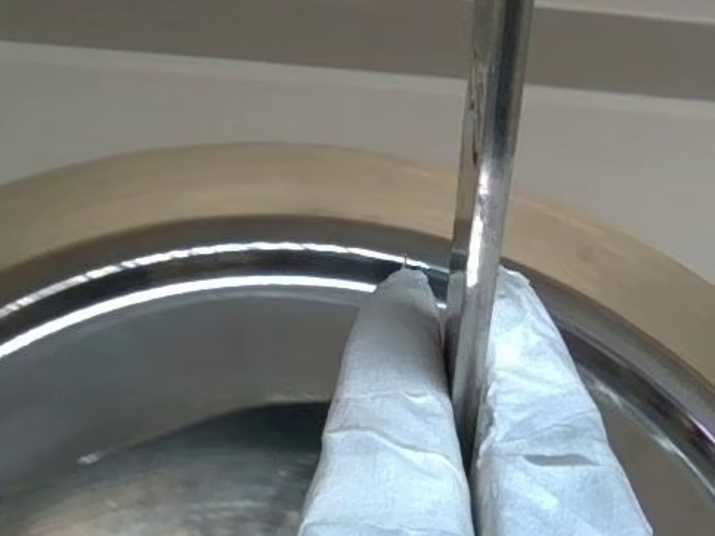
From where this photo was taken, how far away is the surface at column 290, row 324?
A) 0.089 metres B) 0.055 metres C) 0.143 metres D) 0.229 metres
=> D) 0.229 metres
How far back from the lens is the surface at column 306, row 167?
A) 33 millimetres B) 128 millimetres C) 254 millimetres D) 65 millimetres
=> C) 254 millimetres
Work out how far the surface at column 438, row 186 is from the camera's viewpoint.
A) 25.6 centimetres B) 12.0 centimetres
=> A) 25.6 centimetres
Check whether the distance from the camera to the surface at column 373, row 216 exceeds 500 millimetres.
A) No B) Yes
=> A) No
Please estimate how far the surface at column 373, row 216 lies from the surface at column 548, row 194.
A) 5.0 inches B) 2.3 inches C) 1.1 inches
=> B) 2.3 inches
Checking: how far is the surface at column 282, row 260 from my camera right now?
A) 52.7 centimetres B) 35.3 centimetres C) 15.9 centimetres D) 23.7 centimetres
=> D) 23.7 centimetres
